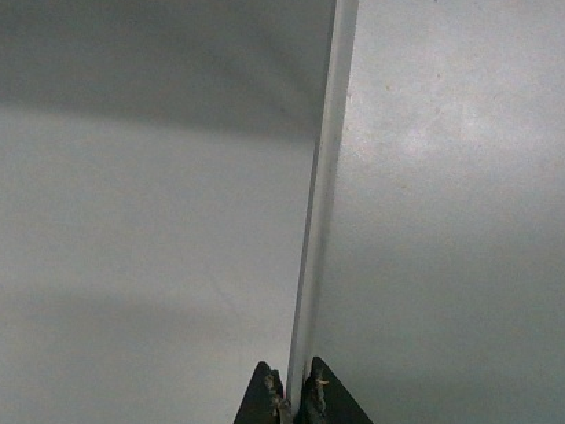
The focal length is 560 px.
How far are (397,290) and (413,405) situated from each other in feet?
0.076

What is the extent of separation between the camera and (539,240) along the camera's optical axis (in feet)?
0.385

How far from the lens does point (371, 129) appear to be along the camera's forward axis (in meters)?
0.114

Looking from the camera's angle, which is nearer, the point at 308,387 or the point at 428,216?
the point at 308,387

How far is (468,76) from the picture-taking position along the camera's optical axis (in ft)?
0.390

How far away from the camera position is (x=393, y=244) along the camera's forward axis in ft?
0.370

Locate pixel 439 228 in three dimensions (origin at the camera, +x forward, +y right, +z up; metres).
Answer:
(0.114, 0.031, -0.003)

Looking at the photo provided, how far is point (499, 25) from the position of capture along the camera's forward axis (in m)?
0.123

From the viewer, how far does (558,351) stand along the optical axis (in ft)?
0.385

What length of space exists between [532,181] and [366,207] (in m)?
0.035

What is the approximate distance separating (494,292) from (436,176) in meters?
0.027

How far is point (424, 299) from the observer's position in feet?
0.369

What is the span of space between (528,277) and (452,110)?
3.8 centimetres

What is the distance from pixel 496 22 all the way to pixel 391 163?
0.129ft

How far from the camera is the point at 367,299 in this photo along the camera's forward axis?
0.112 metres

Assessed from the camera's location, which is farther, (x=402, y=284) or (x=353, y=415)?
(x=402, y=284)

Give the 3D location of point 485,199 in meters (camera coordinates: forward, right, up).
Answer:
(0.116, 0.041, 0.002)

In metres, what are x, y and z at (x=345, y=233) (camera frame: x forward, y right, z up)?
(0.114, 0.013, -0.005)

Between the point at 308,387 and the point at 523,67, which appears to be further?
the point at 523,67

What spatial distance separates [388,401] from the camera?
0.108m

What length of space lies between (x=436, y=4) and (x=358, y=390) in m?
0.081
